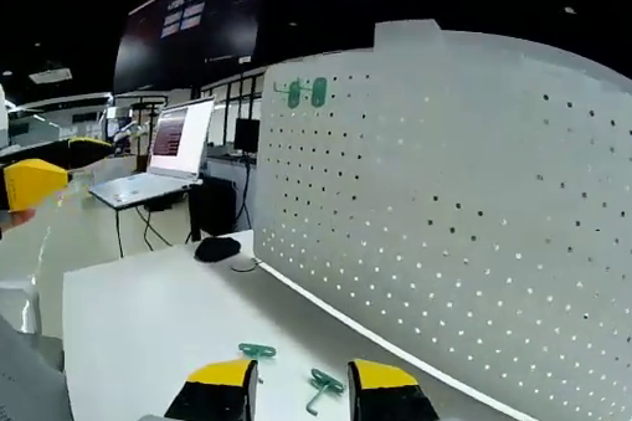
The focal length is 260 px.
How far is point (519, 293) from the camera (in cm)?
18.4
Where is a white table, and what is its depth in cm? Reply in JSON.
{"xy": [147, 317], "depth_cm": 32.1}
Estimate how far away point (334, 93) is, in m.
0.305
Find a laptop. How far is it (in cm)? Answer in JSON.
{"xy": [154, 169], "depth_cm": 79.1}
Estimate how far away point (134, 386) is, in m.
0.210
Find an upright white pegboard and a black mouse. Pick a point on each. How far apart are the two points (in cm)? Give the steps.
Upright white pegboard: pixel (482, 219), depth: about 20.7 cm
Black mouse: pixel (220, 248), depth: about 53.9 cm
Offset in the image plane: about 34.4 cm
Depth offset = 53.9 - 20.7 = 33.2 cm
Total distance = sqrt(offset in the image plane^2 + depth offset^2) = sqrt(34.4^2 + 33.2^2) = 47.8 cm
